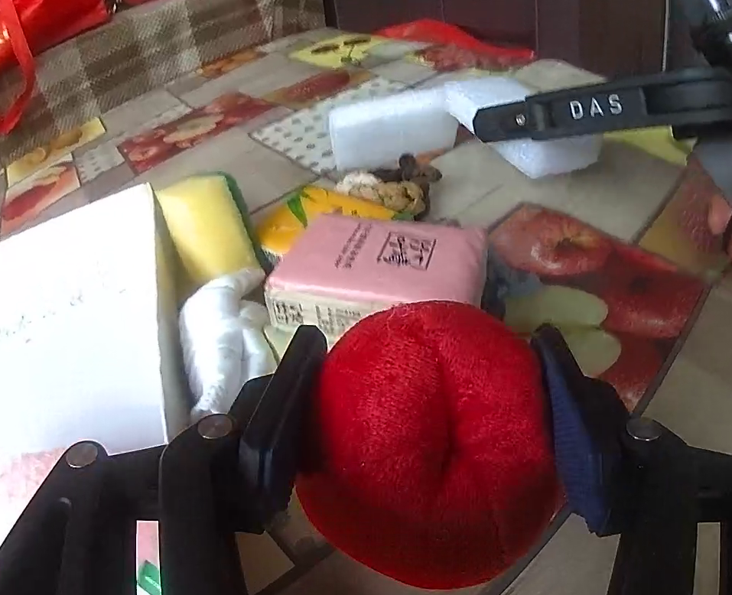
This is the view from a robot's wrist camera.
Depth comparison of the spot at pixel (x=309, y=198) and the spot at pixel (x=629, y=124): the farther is the spot at pixel (x=309, y=198).
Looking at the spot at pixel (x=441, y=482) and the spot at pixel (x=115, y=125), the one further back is the spot at pixel (x=115, y=125).
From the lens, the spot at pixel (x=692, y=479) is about 6.0 cm away.
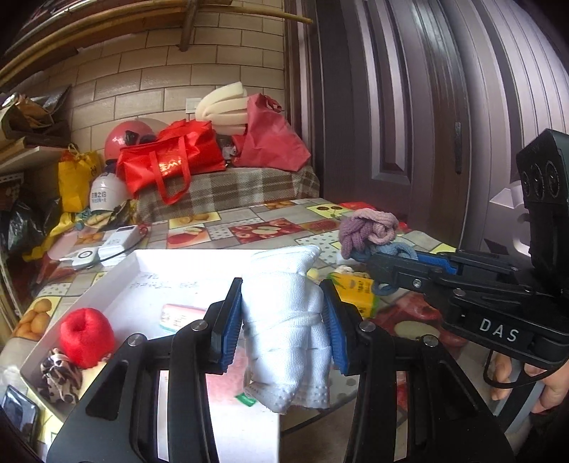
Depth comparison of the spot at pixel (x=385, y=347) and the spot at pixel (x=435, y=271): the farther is the spot at pixel (x=435, y=271).
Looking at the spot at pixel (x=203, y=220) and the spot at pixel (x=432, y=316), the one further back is the spot at pixel (x=203, y=220).
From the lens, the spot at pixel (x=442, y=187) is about 48.7 cm away.
